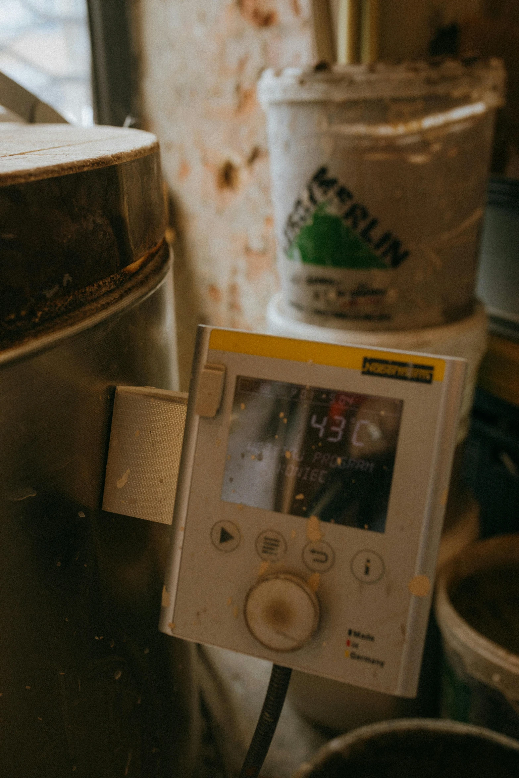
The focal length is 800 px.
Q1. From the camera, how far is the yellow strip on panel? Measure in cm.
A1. 43.8 cm

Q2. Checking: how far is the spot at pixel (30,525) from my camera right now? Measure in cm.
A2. 42.3 cm

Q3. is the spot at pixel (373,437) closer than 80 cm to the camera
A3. yes

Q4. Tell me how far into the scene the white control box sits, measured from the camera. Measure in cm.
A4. 44.3 cm

